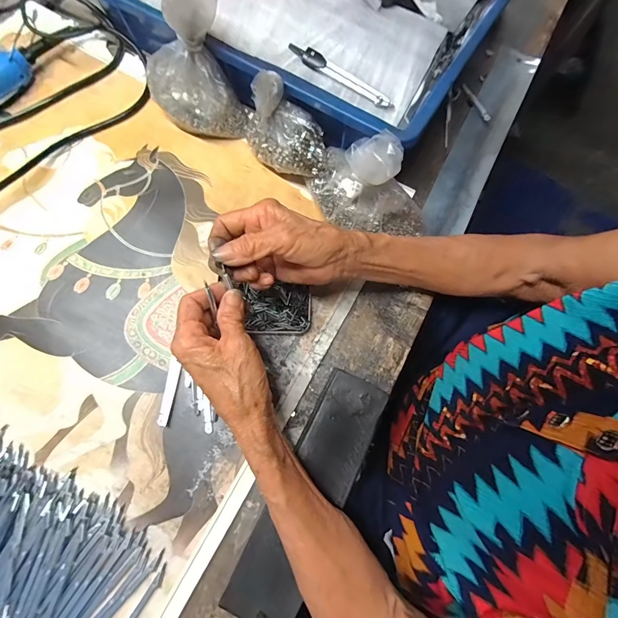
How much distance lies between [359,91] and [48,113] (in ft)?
1.23

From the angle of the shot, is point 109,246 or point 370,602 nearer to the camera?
point 370,602

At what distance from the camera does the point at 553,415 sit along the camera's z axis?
21.8cm

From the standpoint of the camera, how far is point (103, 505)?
29.7 centimetres

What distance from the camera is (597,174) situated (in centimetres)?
120.1

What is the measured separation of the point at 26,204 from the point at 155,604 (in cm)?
42.0

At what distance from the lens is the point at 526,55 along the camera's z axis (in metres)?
0.44

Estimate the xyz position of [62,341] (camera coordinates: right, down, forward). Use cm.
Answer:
(-24.7, 3.2, 33.8)

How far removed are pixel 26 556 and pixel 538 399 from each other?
1.411 feet

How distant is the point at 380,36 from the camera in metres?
0.32

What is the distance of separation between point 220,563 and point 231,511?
41 millimetres

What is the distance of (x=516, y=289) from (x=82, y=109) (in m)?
0.54

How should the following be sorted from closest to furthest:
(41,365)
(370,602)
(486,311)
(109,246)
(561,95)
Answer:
(370,602), (41,365), (109,246), (486,311), (561,95)

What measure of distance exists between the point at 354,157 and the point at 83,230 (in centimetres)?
30.2

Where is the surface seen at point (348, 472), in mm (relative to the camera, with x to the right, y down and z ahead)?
(36, 146, 300)

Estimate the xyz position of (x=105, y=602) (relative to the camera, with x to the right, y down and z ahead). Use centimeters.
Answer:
(-16.8, 24.3, 27.9)

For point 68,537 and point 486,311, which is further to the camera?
point 486,311

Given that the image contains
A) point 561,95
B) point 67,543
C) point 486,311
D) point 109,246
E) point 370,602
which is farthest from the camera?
point 561,95

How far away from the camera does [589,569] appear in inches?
7.12

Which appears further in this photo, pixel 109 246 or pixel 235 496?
pixel 109 246

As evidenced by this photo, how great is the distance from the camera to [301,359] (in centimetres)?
33.6

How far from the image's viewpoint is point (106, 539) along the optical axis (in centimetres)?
28.7

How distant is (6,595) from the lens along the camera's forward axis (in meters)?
0.27
